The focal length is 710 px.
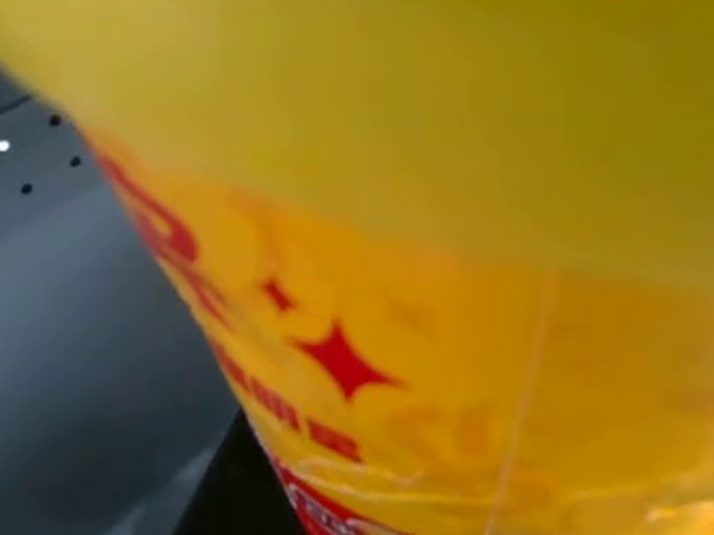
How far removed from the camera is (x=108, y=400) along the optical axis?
0.280 meters

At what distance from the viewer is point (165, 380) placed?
0.285 m

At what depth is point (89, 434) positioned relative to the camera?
0.272 m

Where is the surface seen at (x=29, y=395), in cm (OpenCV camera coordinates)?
(-12.6, 5.0, 28.2)

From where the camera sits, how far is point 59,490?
258 mm

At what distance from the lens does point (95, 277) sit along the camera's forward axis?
1.040ft

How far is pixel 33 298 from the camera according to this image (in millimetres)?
309

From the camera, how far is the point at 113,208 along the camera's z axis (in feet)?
1.120

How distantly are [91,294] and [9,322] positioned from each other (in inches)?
1.30

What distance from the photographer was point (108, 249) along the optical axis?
1.070 ft

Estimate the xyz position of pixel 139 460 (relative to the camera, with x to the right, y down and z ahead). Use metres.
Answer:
(-0.079, 0.071, 0.264)

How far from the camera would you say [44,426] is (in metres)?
0.274

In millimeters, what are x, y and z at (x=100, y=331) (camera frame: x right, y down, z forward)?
(-105, 27, 300)
